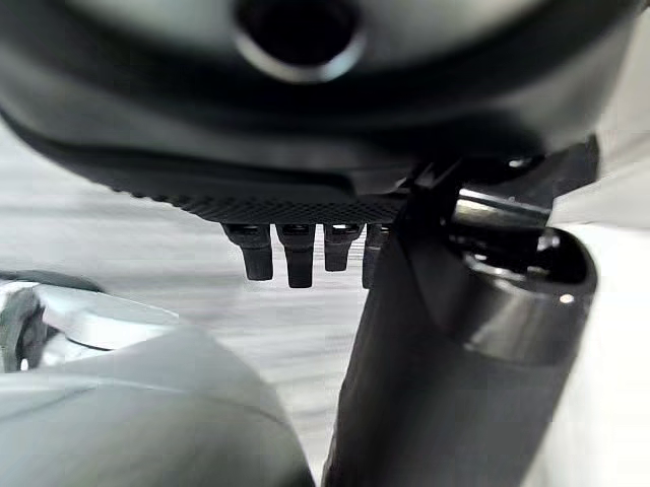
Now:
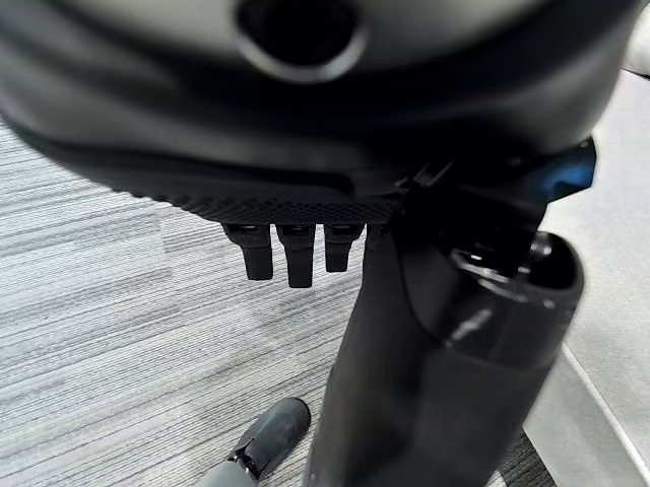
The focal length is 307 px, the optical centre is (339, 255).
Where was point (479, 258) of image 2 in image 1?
on the gripper
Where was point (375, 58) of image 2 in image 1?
on the gripper
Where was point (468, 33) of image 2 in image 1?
on the gripper
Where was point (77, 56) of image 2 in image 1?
on the gripper
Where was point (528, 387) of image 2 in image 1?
on the gripper
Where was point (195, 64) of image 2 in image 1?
on the gripper
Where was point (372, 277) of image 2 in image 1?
on the gripper
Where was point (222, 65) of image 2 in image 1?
on the gripper
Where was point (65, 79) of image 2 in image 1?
on the gripper
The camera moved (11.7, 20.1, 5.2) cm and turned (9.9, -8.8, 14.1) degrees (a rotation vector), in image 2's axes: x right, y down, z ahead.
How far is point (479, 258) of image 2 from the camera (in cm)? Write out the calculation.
In image 1: it moves with the camera, so can't triangulate
Depth by eye ≈ 6.4 cm
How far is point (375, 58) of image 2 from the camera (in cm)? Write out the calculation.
In image 1: it moves with the camera, so can't triangulate
Depth by eye ≈ 4.3 cm
